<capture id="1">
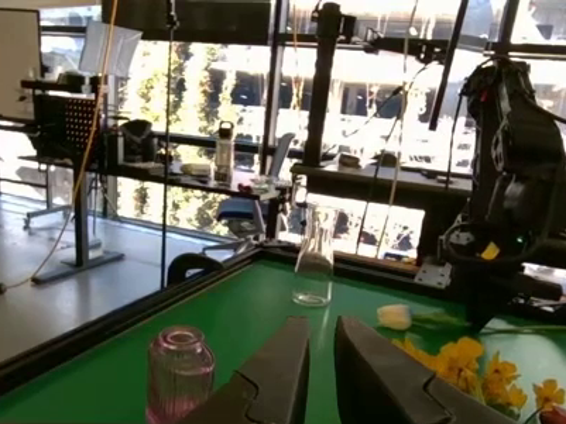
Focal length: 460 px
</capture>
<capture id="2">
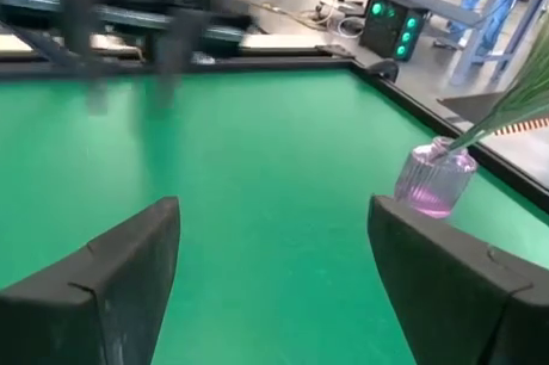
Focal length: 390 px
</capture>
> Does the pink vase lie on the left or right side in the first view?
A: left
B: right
A
